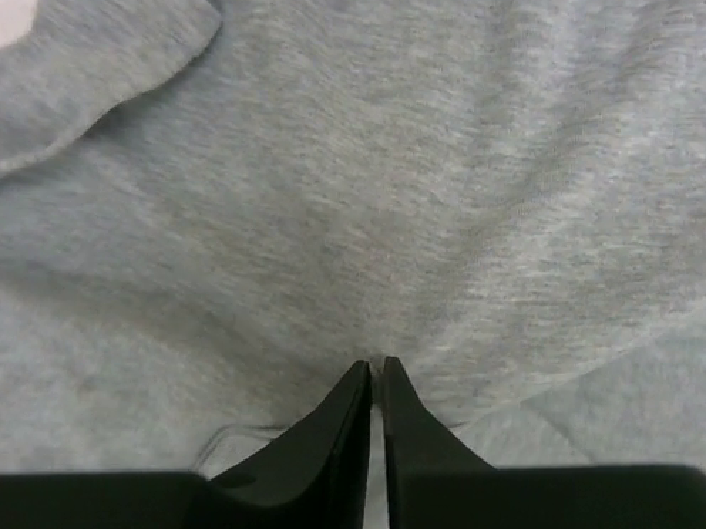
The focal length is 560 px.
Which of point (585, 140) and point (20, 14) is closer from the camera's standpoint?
point (585, 140)

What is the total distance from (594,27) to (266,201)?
111 mm

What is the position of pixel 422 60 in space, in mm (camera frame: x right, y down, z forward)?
(21, -61, 171)

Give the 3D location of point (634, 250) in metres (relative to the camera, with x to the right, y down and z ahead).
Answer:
(0.085, -0.004, 0.164)

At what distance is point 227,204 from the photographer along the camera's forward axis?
18.5 centimetres

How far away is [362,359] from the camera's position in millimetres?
179

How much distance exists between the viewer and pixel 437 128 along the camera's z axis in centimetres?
17.1

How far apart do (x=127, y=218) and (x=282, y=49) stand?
0.075 m

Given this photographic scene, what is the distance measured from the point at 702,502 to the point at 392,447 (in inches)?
2.36

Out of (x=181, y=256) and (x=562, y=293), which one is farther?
(x=181, y=256)

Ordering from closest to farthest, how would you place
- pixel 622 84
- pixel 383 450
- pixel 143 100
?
pixel 383 450 < pixel 622 84 < pixel 143 100

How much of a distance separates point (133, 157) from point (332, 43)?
0.243 feet

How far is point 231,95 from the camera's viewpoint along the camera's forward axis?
7.20 inches

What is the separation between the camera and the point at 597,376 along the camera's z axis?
17.2cm

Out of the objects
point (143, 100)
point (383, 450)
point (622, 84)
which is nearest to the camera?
point (383, 450)

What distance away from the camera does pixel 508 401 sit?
172 millimetres

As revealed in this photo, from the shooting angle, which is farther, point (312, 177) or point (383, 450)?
point (312, 177)

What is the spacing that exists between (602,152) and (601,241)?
1.02 inches

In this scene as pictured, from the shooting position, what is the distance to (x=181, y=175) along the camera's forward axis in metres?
0.187

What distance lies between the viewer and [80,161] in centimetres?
19.0

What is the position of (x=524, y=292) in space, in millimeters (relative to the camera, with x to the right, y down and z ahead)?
(51, 8, 164)

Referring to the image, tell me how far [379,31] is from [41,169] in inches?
4.63

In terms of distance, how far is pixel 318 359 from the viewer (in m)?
0.184
